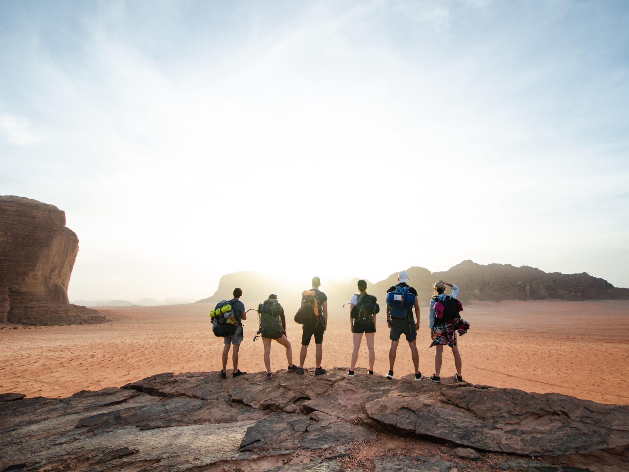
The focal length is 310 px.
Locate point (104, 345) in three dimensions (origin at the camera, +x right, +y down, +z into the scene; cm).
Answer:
(-1053, 556, 1604)

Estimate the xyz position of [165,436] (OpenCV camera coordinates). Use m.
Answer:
(-2.07, 2.82, 4.40)

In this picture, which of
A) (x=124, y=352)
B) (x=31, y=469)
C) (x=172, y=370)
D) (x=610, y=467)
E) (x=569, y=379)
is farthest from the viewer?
(x=124, y=352)

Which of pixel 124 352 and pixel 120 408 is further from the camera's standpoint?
pixel 124 352

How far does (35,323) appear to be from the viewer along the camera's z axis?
27.1 meters

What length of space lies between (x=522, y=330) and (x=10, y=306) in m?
42.7

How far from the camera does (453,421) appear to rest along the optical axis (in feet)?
12.9

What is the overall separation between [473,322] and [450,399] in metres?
32.4

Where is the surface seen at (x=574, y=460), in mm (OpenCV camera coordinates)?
(2754, 2372, 3080)

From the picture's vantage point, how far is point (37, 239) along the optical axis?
29724 mm

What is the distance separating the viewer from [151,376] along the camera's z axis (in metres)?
8.23

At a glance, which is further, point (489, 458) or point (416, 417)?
point (416, 417)

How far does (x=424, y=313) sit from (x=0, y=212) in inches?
2059

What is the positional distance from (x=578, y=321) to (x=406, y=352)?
27701mm

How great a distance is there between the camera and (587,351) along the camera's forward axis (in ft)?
42.5

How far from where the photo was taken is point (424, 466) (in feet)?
10.4

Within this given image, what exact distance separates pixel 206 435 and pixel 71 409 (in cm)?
320

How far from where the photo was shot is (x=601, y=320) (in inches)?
1166

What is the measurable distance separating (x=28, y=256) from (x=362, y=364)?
1283 inches

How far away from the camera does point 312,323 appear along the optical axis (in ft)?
21.3

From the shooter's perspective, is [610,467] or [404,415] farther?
[404,415]

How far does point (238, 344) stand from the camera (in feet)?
23.5

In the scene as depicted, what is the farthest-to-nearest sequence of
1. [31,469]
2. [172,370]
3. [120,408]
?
[172,370]
[120,408]
[31,469]
